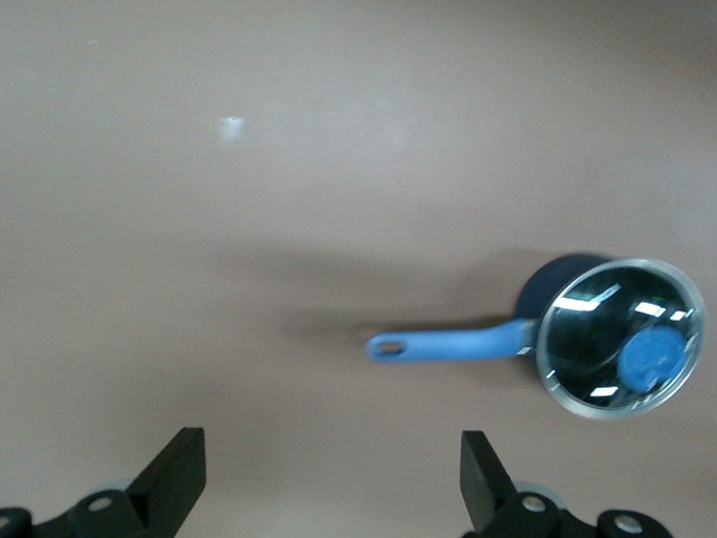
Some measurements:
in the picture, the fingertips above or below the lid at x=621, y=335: below
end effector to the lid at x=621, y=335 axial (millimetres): 277
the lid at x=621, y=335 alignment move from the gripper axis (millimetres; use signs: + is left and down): [-275, 25]
